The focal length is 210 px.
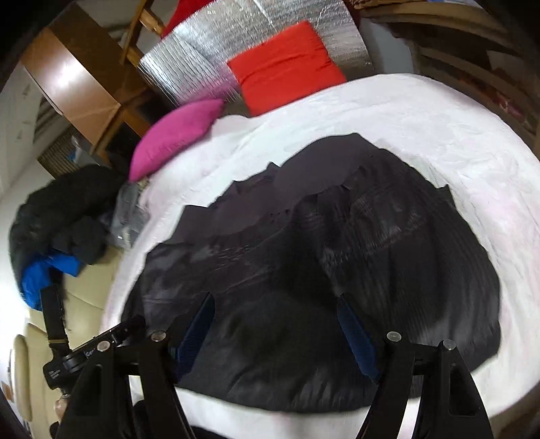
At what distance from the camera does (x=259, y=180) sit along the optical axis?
1.055ft

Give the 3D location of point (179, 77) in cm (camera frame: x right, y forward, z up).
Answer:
(-46.6, 71.4, 79.2)

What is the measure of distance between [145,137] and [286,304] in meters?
0.812

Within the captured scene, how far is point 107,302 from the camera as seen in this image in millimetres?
563

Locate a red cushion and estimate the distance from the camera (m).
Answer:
(287, 63), 0.577 m

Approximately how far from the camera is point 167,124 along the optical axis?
23.44 inches

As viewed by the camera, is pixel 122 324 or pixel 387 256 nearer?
pixel 387 256

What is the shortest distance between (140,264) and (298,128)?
557 millimetres

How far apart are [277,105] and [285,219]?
24.35 inches

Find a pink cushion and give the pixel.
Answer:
[176,135]

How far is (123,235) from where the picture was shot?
651 mm

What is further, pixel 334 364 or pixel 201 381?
pixel 201 381

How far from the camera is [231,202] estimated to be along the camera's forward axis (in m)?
0.314

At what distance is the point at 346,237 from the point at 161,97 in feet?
3.844

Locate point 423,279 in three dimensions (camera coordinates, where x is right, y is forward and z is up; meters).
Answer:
(0.110, 0.120, -0.031)

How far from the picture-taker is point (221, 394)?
15.0cm

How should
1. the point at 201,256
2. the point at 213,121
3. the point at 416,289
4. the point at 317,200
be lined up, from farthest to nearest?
the point at 213,121 → the point at 201,256 → the point at 317,200 → the point at 416,289

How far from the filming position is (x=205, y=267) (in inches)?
9.49

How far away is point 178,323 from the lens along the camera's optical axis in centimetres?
8.1
